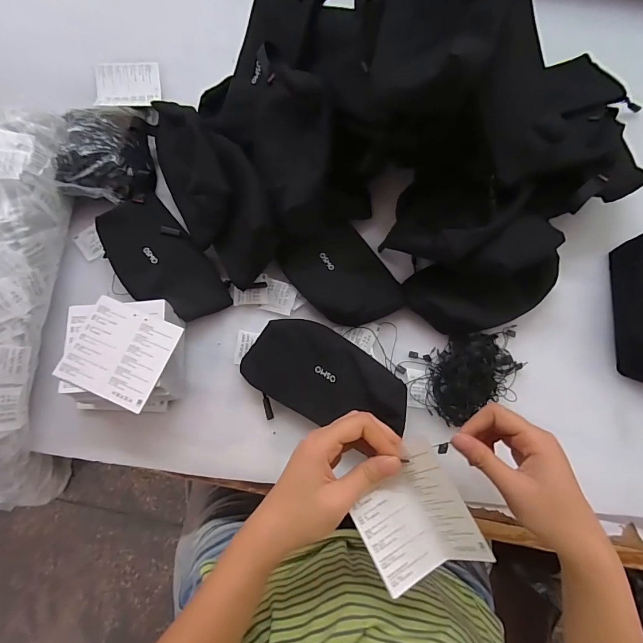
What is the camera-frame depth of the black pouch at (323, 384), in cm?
39.1
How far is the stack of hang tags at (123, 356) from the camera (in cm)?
40.3
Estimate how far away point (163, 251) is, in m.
0.428
